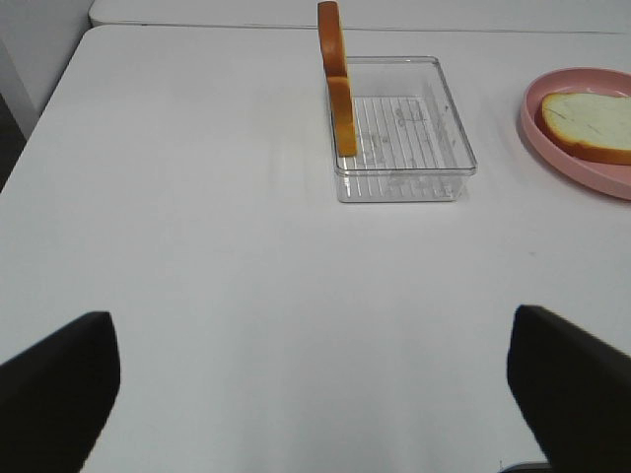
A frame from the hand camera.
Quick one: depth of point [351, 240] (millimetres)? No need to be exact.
452

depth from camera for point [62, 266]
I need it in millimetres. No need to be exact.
423

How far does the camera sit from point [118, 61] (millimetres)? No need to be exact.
625

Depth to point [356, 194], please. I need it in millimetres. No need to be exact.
478

